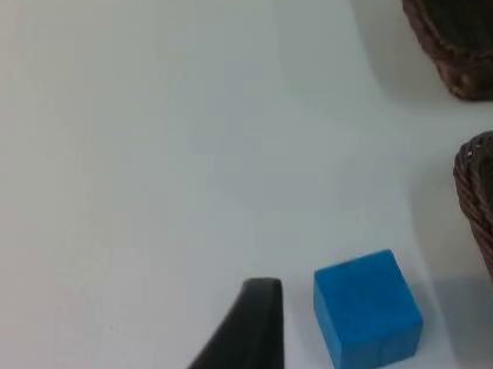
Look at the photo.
Width across the blue cube, please. [m] Digits only. 0.059
What's the camera depth reading for the blue cube (m)? Digits only. 0.404
